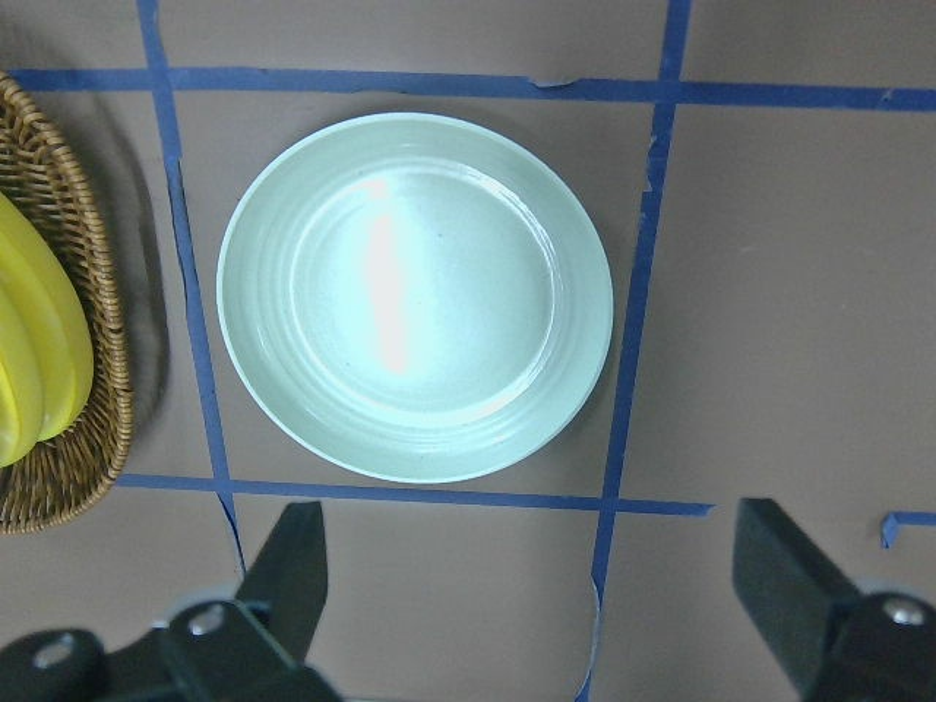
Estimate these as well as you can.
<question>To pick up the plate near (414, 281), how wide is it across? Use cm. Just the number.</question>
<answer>19.4</answer>
